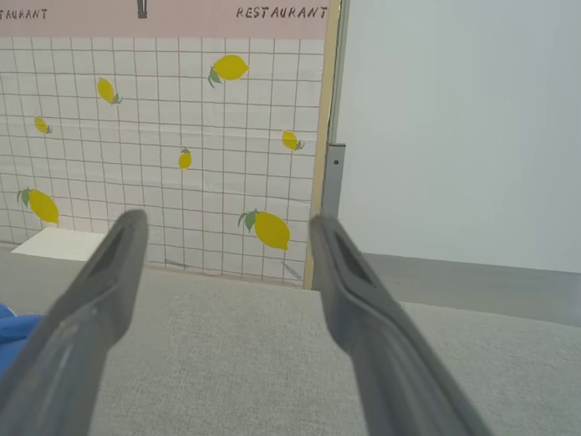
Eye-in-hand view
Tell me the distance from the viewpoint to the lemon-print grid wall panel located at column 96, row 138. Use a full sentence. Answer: The z-distance from the camera to the lemon-print grid wall panel located at column 96, row 138 is 0.906 m.
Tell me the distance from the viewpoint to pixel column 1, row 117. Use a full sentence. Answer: The z-distance from the camera to pixel column 1, row 117 is 0.896 m.
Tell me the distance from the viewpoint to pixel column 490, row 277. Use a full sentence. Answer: The z-distance from the camera to pixel column 490, row 277 is 1.182 m.
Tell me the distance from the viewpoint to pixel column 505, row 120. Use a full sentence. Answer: The z-distance from the camera to pixel column 505, row 120 is 1.024 m.
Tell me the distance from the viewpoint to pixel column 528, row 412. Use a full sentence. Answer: The z-distance from the camera to pixel column 528, row 412 is 0.339 m.
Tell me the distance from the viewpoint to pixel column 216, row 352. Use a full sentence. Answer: The z-distance from the camera to pixel column 216, row 352 is 0.353 m.
